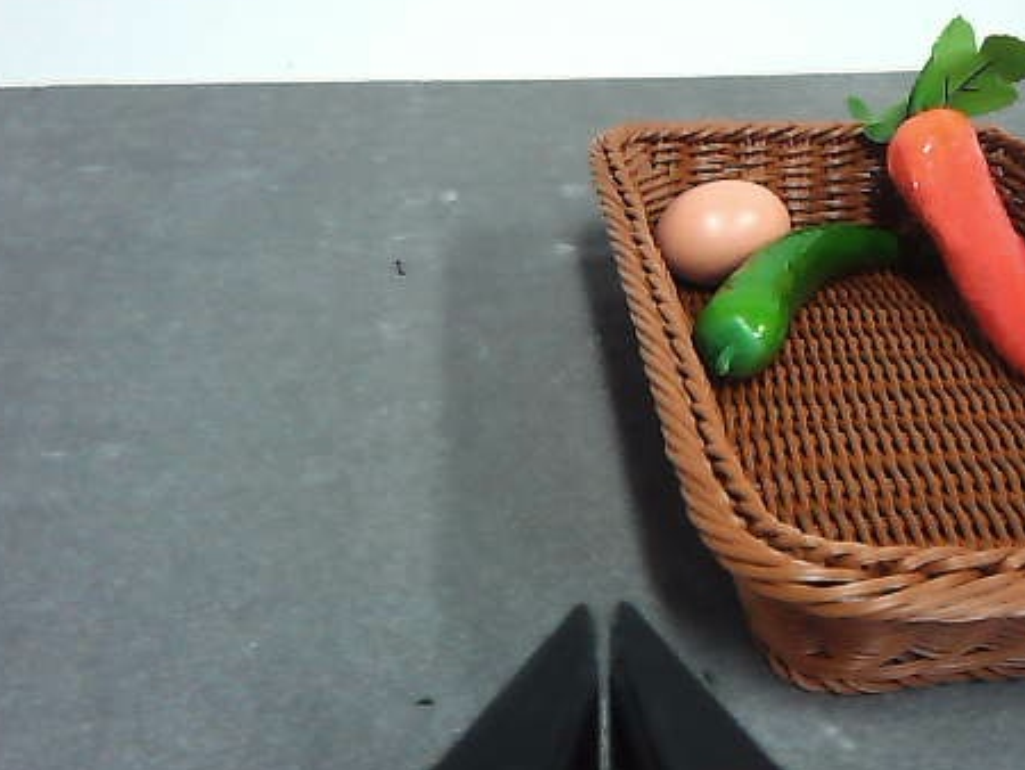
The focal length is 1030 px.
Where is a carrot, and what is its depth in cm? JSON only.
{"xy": [935, 156], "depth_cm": 42.3}
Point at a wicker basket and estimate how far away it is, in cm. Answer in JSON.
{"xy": [919, 520], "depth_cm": 31.8}
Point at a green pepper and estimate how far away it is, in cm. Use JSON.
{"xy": [741, 326], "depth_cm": 35.7}
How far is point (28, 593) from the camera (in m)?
0.294
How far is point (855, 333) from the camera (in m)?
0.411
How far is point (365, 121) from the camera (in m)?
0.639
